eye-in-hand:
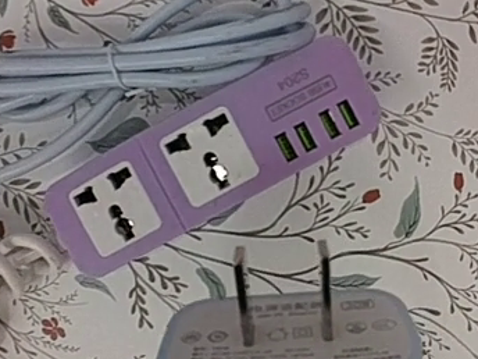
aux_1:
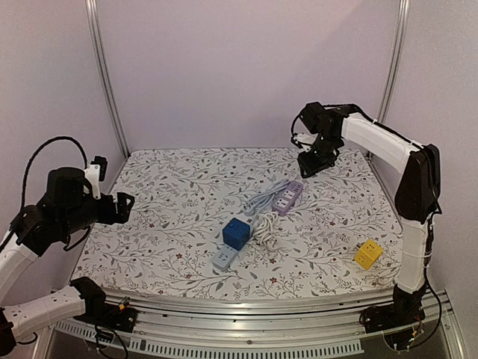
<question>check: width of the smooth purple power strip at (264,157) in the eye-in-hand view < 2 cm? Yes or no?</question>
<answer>No.</answer>
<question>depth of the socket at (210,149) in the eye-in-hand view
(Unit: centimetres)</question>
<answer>20.4 cm.</answer>
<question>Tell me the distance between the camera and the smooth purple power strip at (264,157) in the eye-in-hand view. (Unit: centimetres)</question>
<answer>20.7 cm.</answer>
